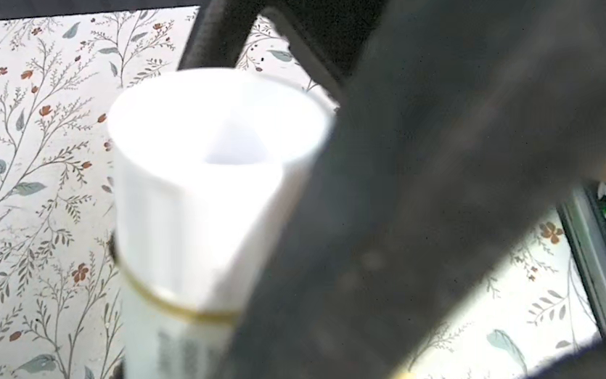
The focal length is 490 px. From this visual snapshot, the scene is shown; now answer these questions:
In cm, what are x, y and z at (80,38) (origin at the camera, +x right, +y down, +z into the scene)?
(-28.1, -17.6, 56.0)

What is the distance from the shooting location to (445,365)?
0.36 m

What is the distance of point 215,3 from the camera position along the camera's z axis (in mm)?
97

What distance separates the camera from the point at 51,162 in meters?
0.46

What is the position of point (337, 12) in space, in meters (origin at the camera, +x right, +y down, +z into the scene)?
(0.008, -0.038, 0.111)

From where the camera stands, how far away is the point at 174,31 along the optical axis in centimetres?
55.7

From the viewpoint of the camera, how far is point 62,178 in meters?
0.45

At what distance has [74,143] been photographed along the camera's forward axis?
0.47 metres

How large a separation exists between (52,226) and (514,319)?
0.37 meters

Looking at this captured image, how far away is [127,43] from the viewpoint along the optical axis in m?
0.55

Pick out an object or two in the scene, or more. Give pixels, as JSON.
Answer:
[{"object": "white tube", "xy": [191, 269]}]

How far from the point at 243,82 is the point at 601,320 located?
1.235ft

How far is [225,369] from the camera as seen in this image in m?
0.05
